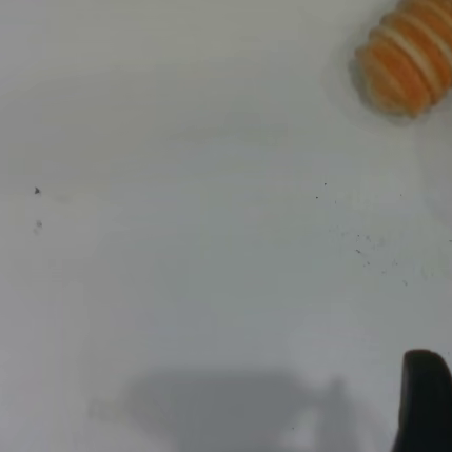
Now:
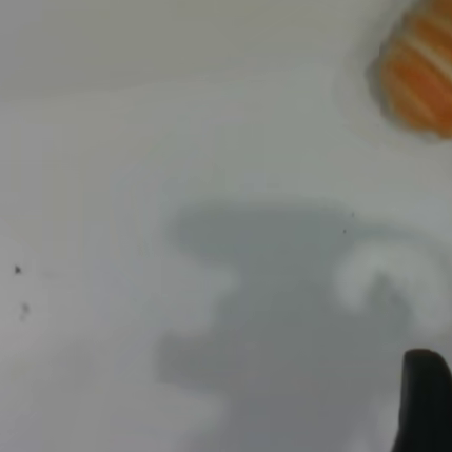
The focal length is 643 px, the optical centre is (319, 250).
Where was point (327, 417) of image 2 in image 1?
[296, 346]
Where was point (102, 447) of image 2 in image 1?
[89, 355]
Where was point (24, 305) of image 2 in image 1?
[37, 222]
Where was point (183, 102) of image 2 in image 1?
[196, 72]
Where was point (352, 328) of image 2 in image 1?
[324, 270]
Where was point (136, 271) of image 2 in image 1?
[140, 203]
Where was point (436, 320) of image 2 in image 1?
[397, 270]
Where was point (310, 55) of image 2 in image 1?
[304, 47]
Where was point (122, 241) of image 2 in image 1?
[131, 177]
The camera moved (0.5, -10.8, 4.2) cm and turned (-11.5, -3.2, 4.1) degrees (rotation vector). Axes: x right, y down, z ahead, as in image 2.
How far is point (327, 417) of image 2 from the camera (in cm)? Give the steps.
In image 1: (296, 346)
Lens distortion: small
Without the rotation = (296, 346) rotated by (11.5, 3.2, -4.1) degrees = (334, 216)
Shift in y = 216 - 417 = -201 px
Pixels from centre = 216 - 250 = -34 px
Depth = (focal length * move down - pixels from centre * move ahead) / shift = (643 * (-10.8) - (-34) * 4.2) / (-201) = (-6944.4 - (-142.8)) / (-201) = -6801.6 / (-201) = 33.8 cm
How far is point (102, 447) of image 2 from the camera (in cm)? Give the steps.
In image 1: (89, 355)
Lens distortion: small
Without the rotation = (89, 355) rotated by (11.5, 3.2, -4.1) degrees = (135, 239)
Shift in y = 239 - 447 = -208 px
Pixels from centre = 239 - 250 = -11 px
Depth = (focal length * move down - pixels from centre * move ahead) / shift = (643 * (-10.8) - (-11) * 4.2) / (-208) = (-6944.4 - (-46.2)) / (-208) = -6898.2 / (-208) = 33.2 cm
